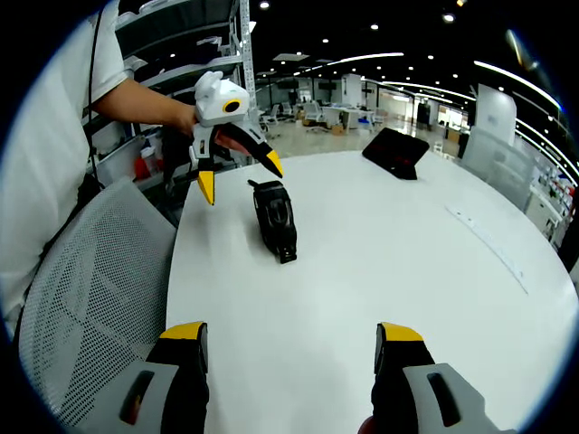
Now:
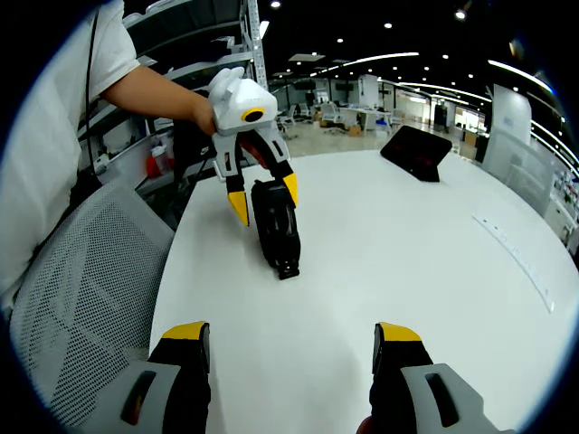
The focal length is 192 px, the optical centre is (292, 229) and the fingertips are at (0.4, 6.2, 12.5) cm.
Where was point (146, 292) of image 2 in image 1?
[155, 287]
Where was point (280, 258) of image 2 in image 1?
[282, 245]
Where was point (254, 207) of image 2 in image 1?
[256, 204]
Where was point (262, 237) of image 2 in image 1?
[263, 229]
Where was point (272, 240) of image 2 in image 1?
[273, 231]
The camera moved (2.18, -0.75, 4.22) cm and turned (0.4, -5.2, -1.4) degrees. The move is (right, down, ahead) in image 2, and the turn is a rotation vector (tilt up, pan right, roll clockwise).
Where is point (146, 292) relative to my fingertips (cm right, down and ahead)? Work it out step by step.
In image 1: (155, 287)
Lens distortion: too large to triangulate
Depth by eye ≈ 21.5 cm
Right of the camera ≈ -22.1 cm
Down from the camera ≈ 9.5 cm
From the fingertips = (right, down, depth) - fingertips = (-22.1, 9.5, 21.5) - (0.4, 6.2, 12.5) = (-22.5, 3.3, 9.0) cm
Between the fingers? no
